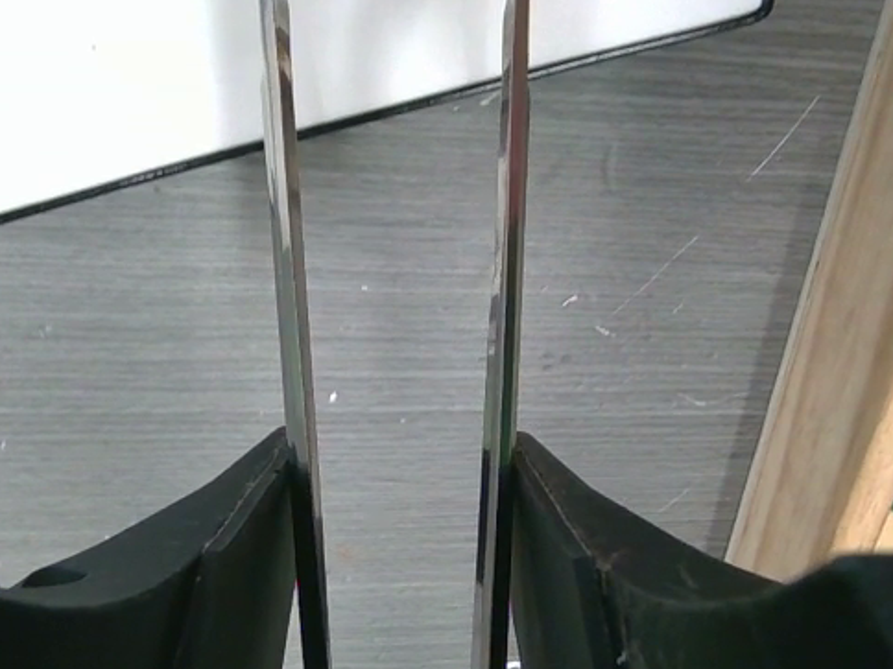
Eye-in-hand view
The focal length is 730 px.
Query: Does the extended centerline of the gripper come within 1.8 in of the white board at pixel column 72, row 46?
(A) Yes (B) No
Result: B
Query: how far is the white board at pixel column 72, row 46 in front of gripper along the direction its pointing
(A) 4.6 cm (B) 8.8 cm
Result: B
